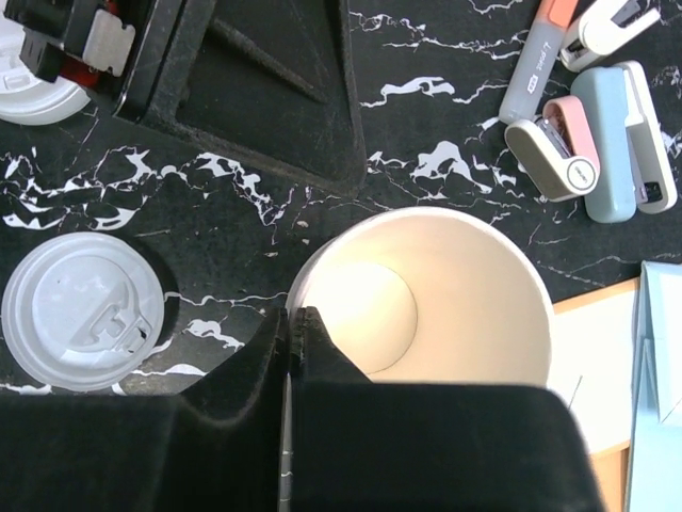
* **the spot at x=212, y=402-to-spot at x=480, y=373 depth gap (mm):** 139
* **the spot at x=223, y=168 observed depth (mm):** 297
* **viewer distance to the spot at x=598, y=156 (mm):** 318
* **camera range to the spot at x=246, y=275 (mm):** 296
* **the spot at x=34, y=149 depth value (mm):** 277
* **the spot at x=252, y=305 distance to camera (mm):** 296
